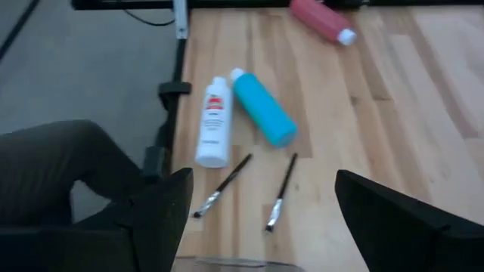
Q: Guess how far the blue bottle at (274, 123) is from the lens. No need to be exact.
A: 38 cm
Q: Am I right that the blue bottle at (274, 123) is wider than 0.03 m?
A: yes
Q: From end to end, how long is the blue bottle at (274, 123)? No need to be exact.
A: 17 cm
